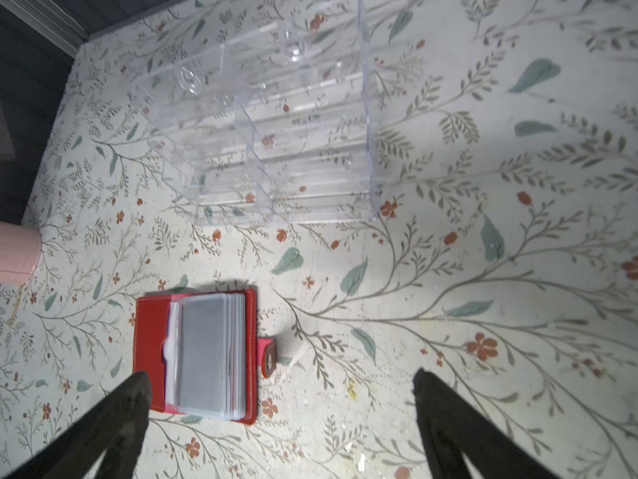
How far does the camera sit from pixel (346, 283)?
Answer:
The camera sees pixel (346, 283) at a depth of 0.225 meters.
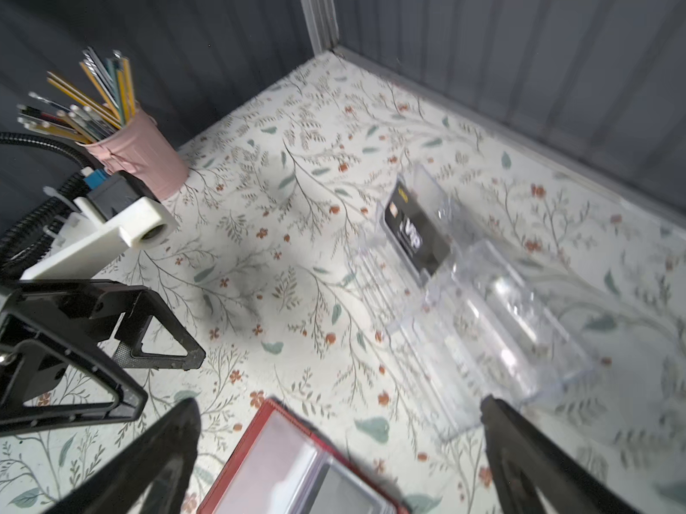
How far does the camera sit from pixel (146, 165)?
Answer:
The camera sees pixel (146, 165) at a depth of 0.428 meters.
